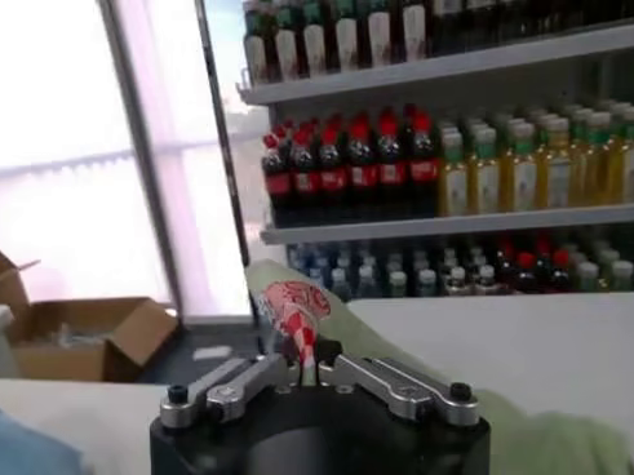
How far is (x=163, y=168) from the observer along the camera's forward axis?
5.898 ft

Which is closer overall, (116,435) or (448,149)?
(116,435)

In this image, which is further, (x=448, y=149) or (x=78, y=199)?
(x=78, y=199)

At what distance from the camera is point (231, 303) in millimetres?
1956

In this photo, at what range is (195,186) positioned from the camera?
1778 mm

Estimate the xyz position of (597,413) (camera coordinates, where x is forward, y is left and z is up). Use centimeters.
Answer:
(36.2, -22.7, -14.3)

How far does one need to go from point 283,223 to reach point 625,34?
2.699ft

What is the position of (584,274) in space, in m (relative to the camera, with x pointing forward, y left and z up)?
(1.052, -0.629, -0.087)

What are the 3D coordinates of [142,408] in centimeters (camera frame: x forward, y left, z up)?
(39.8, 17.0, -16.7)

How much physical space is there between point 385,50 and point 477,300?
663 millimetres

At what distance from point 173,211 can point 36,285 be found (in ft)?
3.07

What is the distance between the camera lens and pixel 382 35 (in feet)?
3.15

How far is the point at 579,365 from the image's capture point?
0.41 meters

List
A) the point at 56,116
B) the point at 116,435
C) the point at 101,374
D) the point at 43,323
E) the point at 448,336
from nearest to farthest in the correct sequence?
1. the point at 116,435
2. the point at 448,336
3. the point at 101,374
4. the point at 56,116
5. the point at 43,323

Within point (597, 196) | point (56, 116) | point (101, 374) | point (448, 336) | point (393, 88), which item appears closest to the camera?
point (448, 336)

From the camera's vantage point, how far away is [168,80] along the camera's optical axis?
5.375 ft

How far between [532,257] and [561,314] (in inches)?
24.79

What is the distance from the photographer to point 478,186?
101.9 cm

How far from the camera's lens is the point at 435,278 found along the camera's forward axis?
115.2 cm

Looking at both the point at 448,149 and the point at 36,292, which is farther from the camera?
the point at 36,292

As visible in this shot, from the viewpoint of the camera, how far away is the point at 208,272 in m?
1.92

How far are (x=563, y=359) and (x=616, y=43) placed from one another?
77.2cm

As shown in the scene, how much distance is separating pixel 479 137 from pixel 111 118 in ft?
4.92
